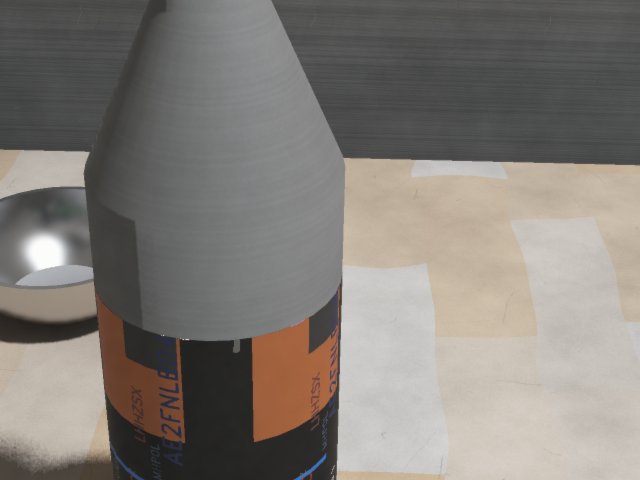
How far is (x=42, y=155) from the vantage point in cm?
76.4

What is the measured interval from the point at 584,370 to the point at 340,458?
0.135 m

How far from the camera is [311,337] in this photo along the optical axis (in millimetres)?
351

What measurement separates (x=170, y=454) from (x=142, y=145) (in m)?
0.099

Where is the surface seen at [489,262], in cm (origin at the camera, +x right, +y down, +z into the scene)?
(9.3, 1.2, 66.0)

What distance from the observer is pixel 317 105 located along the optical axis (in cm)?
34.0

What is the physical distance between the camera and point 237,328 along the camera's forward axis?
335 mm

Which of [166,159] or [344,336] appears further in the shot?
[344,336]

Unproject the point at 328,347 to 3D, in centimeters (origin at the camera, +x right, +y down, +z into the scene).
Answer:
(0.3, 3.3, 36.3)

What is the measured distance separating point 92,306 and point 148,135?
0.272 meters

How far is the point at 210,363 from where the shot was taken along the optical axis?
1.116 ft

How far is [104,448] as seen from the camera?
523 mm

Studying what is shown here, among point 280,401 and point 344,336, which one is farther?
point 344,336

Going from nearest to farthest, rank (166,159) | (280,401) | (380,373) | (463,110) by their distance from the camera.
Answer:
(166,159) → (280,401) → (380,373) → (463,110)

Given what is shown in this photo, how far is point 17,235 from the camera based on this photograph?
639 mm

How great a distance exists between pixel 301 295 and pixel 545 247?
14.16 inches

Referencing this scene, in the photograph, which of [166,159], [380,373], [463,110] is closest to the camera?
[166,159]

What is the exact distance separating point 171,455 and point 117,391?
25mm

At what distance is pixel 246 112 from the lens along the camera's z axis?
0.316m

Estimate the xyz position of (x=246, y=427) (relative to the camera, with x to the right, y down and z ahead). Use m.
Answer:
(-0.022, 0.055, 0.354)

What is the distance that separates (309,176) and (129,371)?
0.081 meters

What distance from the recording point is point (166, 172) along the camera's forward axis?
317mm
